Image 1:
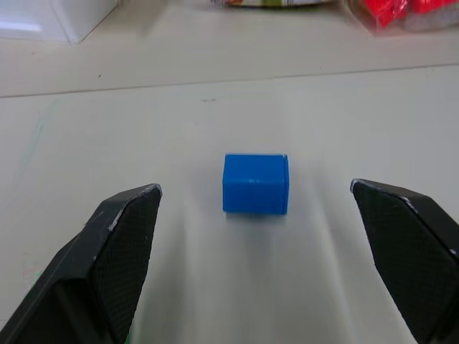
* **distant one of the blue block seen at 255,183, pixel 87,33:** Pixel 87,33.
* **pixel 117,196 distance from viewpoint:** 81 mm.
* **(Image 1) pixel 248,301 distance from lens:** 123 mm.
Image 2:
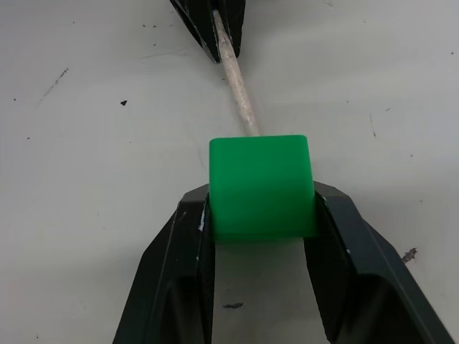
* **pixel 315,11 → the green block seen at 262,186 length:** 99 mm.
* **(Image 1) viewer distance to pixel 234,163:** 136 mm.
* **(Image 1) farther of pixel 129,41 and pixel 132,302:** Pixel 129,41.
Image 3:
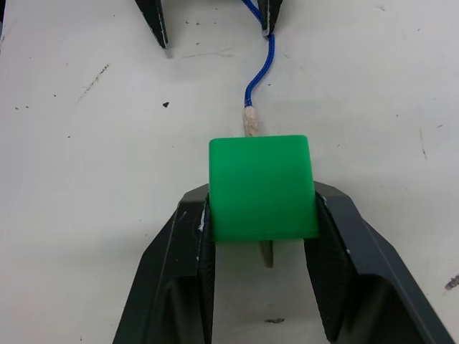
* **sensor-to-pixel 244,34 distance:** 120 mm.
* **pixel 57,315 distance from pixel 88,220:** 31 mm.
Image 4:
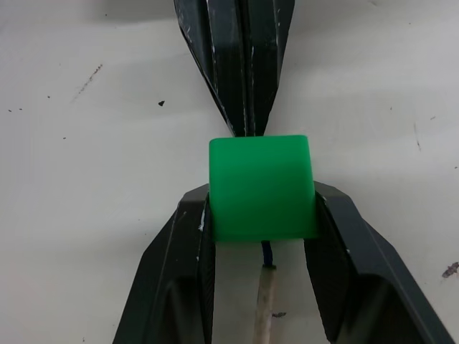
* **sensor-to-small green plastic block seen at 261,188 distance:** 75 mm.
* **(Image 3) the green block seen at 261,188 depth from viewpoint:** 75 mm.
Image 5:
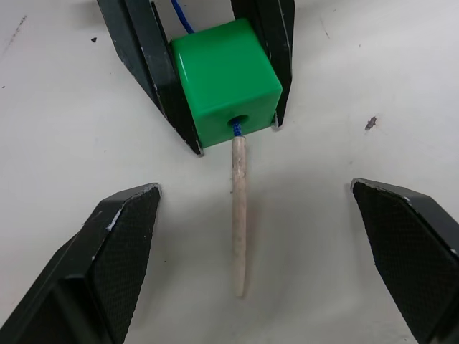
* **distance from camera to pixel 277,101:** 91 mm.
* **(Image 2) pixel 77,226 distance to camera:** 97 mm.
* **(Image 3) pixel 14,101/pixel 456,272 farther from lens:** Pixel 14,101.
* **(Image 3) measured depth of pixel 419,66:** 113 mm.
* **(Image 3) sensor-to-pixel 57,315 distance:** 90 mm.
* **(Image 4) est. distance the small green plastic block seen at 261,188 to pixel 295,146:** 15 mm.
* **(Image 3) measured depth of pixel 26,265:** 95 mm.
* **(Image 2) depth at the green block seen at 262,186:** 74 mm.
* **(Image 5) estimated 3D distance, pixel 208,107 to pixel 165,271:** 55 mm.
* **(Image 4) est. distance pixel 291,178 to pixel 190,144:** 45 mm.
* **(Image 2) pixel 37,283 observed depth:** 91 mm.
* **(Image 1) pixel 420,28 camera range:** 282 mm.
